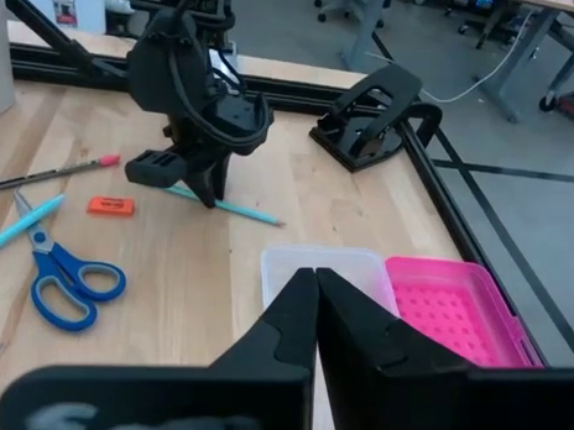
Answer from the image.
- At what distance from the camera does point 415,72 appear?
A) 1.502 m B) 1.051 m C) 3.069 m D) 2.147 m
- C
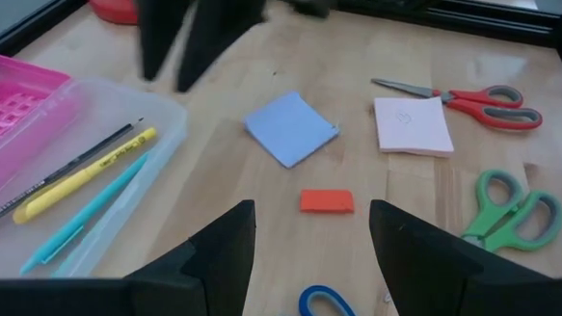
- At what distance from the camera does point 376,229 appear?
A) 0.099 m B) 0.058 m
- A
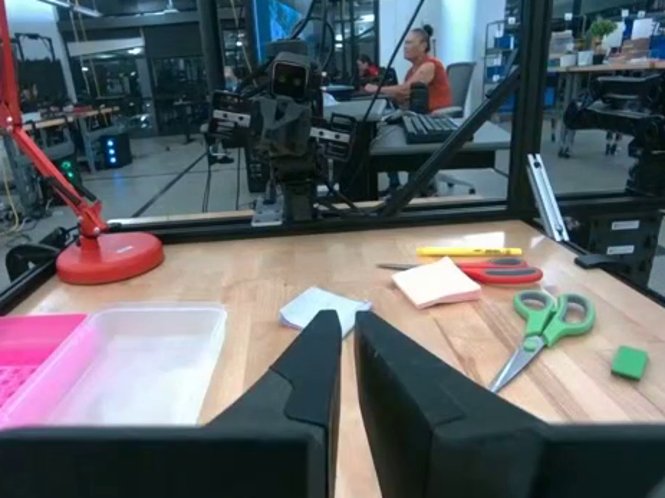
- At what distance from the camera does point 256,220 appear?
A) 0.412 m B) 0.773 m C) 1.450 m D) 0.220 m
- B
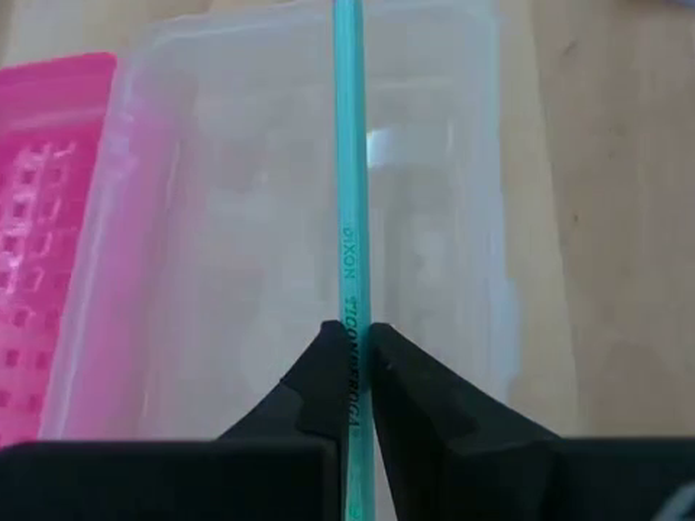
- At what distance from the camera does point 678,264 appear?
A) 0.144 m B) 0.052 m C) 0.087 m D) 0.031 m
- A
